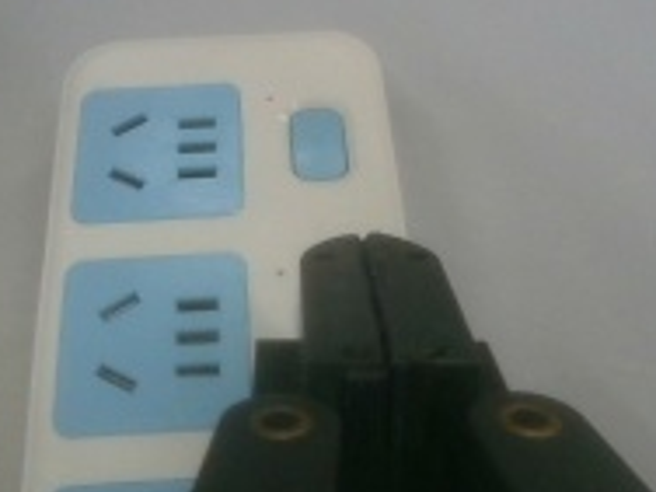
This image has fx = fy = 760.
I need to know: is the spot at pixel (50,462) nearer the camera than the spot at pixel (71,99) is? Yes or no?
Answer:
yes
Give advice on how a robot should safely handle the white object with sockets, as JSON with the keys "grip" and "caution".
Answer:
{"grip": "hold it by the edges of its plastic casing", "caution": "keep metal and liquids away from the slots"}
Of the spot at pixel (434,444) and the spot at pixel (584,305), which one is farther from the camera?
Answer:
spot at pixel (584,305)
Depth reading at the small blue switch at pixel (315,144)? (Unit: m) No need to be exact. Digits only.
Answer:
0.16
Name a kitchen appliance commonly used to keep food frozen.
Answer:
A freezer
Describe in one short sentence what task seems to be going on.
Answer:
The gripper, with its jaws closed, seems to be reaching toward the power strip, perhaps to press its switch.
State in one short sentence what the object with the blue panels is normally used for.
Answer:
It is used to supply electricity to several devices from one wall outlet.
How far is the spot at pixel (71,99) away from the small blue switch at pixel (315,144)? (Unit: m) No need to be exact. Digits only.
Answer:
0.05
